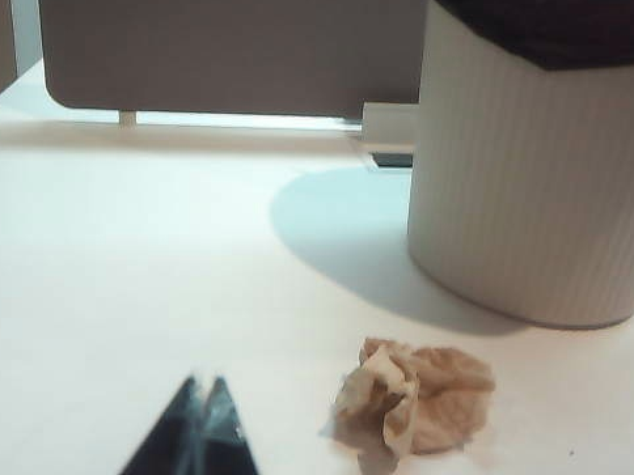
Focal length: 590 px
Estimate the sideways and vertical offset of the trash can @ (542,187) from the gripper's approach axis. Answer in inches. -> right: 7.6 and down: 5.0
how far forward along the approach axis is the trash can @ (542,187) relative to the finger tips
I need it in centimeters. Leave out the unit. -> 27.7
